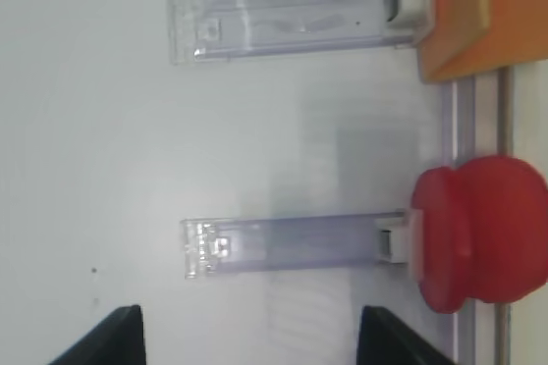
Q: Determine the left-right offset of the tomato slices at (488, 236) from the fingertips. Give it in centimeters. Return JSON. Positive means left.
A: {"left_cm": -12}
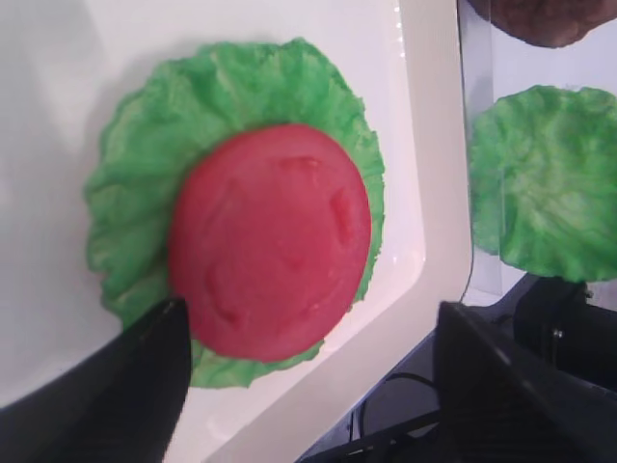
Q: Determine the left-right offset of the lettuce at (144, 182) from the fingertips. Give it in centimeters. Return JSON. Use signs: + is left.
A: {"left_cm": 5}
